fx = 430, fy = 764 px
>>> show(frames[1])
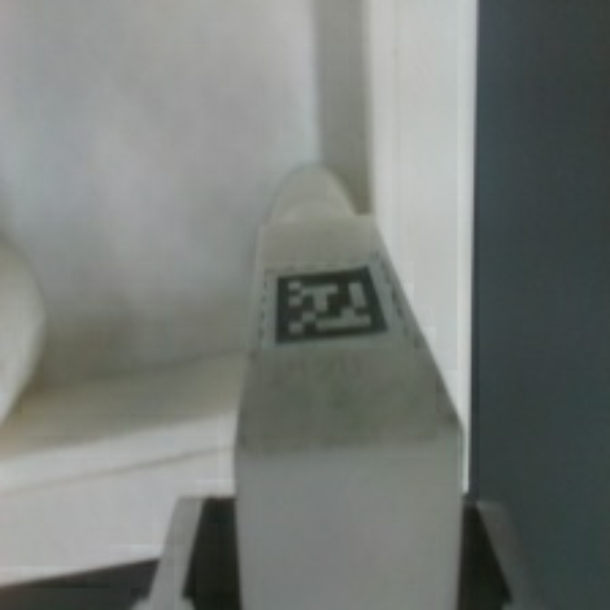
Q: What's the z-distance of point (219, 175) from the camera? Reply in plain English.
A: Looks like 5.7in.
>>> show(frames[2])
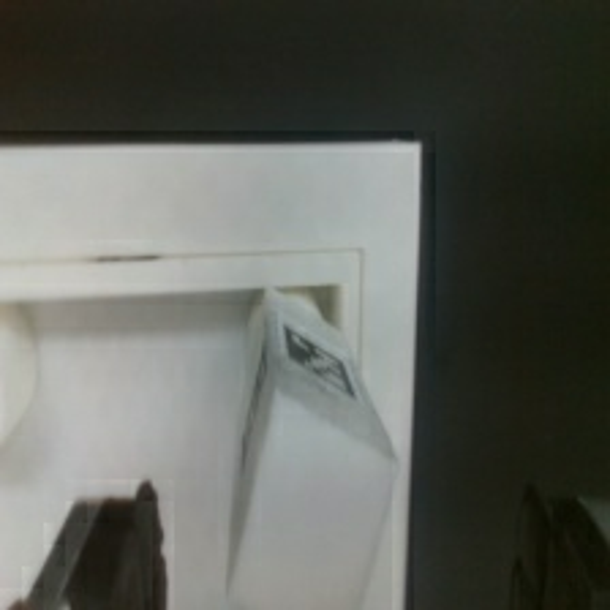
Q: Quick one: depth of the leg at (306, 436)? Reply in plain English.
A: I'd estimate 3.7in.
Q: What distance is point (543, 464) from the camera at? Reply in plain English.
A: That's 8.2in.
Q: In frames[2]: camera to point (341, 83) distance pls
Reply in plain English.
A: Estimated at 6.8in.
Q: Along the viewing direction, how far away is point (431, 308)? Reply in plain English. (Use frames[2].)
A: Close to 7.5in.
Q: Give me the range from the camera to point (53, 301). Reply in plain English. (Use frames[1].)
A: It's about 6.0in away.
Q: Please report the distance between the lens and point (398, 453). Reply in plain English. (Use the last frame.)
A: 6.5in from the camera.
